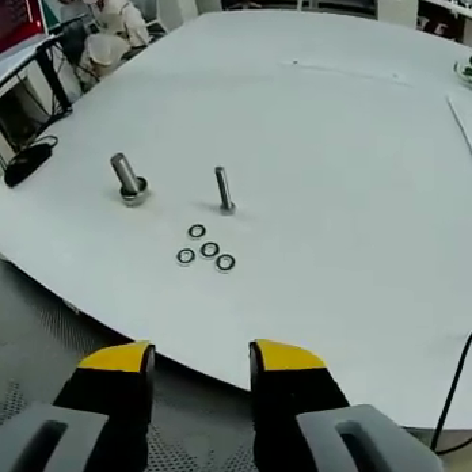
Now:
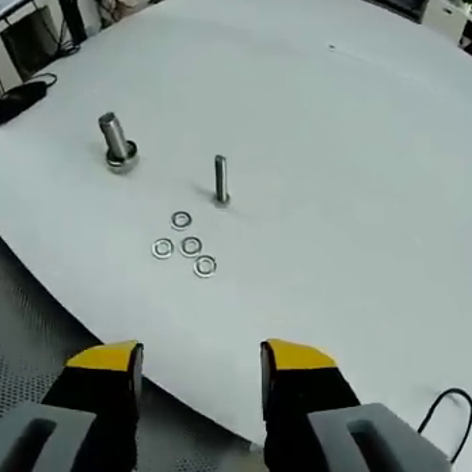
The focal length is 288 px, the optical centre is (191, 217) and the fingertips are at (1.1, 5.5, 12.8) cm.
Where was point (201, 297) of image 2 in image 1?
[227, 289]
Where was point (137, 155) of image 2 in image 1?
[148, 188]
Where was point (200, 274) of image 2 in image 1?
[222, 271]
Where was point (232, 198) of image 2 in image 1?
[237, 206]
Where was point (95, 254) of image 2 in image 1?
[125, 275]
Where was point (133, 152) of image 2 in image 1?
[144, 186]
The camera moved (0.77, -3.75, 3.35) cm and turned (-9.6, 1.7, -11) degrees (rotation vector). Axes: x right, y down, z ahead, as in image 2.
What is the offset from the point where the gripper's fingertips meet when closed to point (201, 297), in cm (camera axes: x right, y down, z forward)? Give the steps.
Same point in image 1: (227, 289)
Lens distortion: small
Corrected for the turn = (227, 289) rotated by (9.6, -1.7, 11) degrees = (208, 244)
Disparity in y = 244 - 297 = -53 px
Pixels from centre = 244 - 217 = 27 px
Depth = (focal length · move down - pixels from centre · move ahead) / disparity = (288 · (-3.75) - 27 · 3.35) / (-53) = (-1080 - 90.45) / (-53) = -1170.45 / (-53) = 22.1 cm
Right of the camera ≈ 0.8 cm
Down from the camera ≈ 6.3 cm
Offset = (right, down, depth) - fingertips = (0.8, 6.3, 22.1) - (1.1, 5.5, 12.8) = (-0.3, 0.8, 9.3) cm
Between the fingers? no
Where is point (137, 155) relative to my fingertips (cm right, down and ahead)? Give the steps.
Same point in image 1: (148, 188)
Lens distortion: small
Corrected for the turn = (148, 188) rotated by (9.6, -1.7, 11) degrees = (149, 129)
Disparity in y = 129 - 155 = -26 px
Pixels from centre = 129 - 217 = -88 px
Depth = (focal length · move down - pixels from centre · move ahead) / disparity = (288 · (-3.75) - (-88) · 3.35) / (-26) = (-1080 - (-294.8)) / (-26) = -785.2 / (-26) = 30.2 cm
Right of the camera ≈ -5.8 cm
Down from the camera ≈ -6.7 cm
Offset = (right, down, depth) - fingertips = (-5.8, -6.7, 30.2) - (1.1, 5.5, 12.8) = (-6.9, -12.2, 17.4) cm
Between the fingers? no
